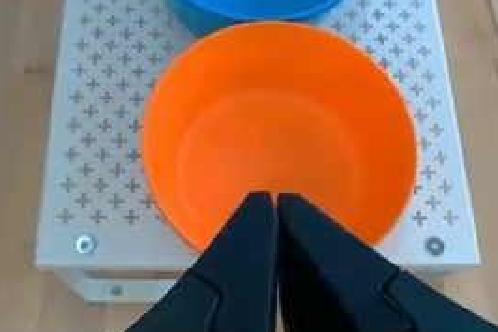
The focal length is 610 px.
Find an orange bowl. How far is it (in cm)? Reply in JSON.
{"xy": [278, 113], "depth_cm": 29.5}
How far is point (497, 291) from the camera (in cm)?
42.9
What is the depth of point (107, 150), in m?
0.312
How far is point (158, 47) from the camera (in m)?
0.338
